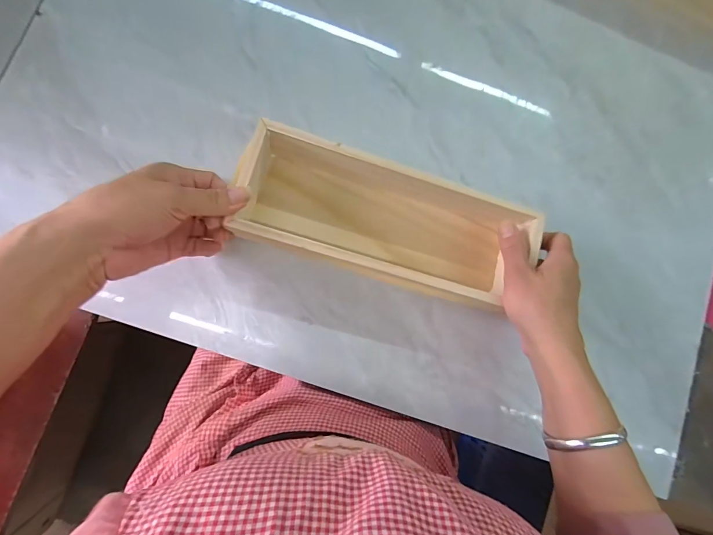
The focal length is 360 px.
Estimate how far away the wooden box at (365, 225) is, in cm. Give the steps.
Opposite edges: (237, 165), (536, 264)
True span ≈ 31.0 cm
Span in the image = √((536 − 237)² + (264 − 165)²) = 315 px
Depth = focal length × true span ÷ span in the image = 360 × 31.0 ÷ 315 = 35.4 cm
